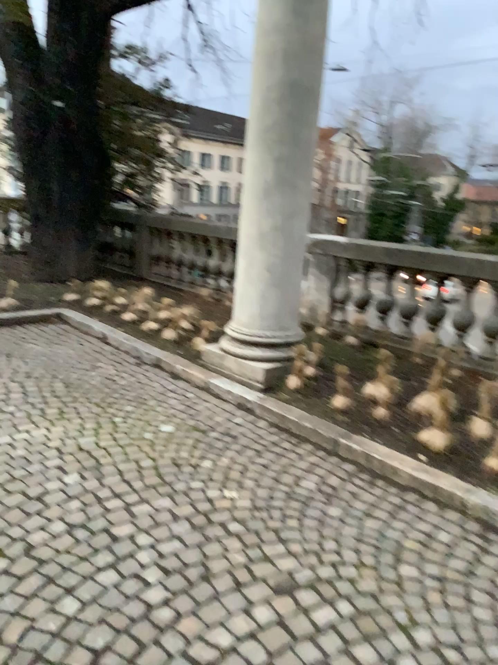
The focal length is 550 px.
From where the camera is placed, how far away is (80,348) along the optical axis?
4.69m

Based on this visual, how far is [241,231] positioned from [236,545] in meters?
2.42

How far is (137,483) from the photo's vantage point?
2.79 m

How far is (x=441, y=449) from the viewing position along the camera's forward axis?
3281 millimetres

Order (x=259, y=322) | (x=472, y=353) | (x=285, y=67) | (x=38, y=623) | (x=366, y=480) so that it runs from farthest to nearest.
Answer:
(x=472, y=353), (x=259, y=322), (x=285, y=67), (x=366, y=480), (x=38, y=623)

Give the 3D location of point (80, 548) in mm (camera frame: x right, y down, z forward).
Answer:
(-698, 927, 2283)

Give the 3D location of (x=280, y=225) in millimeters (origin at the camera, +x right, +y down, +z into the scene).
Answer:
(232, -715, 3957)

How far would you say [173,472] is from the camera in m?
2.93

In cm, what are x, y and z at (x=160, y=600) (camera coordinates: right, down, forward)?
(-32, 101, 202)

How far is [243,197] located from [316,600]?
280 centimetres

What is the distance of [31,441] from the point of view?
122 inches

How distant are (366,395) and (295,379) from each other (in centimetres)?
54

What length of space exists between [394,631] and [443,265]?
3.31 m

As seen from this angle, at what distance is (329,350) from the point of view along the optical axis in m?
4.57

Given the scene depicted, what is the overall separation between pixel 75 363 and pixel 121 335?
59 cm

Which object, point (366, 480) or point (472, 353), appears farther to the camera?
point (472, 353)

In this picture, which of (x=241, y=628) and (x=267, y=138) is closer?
(x=241, y=628)

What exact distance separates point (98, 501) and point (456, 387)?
285cm

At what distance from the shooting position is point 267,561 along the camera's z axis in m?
2.30

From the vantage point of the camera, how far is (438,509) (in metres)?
2.83

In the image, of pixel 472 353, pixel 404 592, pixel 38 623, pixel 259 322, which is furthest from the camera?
pixel 472 353

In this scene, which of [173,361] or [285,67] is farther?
[173,361]

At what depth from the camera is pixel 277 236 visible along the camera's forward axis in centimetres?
398
